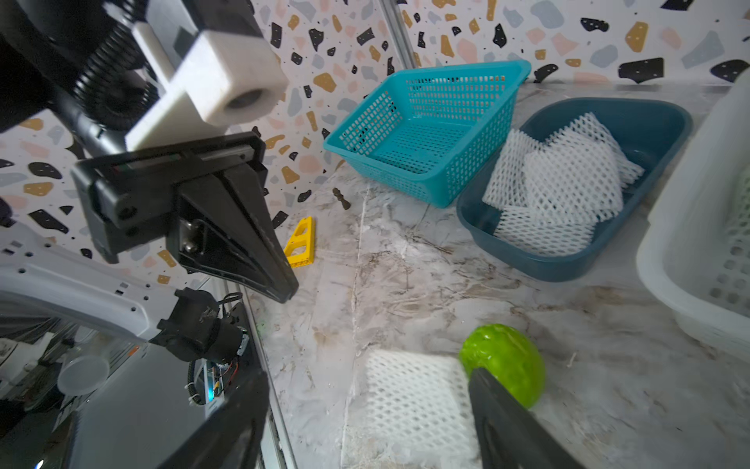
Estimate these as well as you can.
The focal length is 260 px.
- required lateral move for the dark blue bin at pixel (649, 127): right
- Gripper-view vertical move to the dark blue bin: up
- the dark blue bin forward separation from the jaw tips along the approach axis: 10.8 inches
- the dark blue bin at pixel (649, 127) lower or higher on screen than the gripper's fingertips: higher
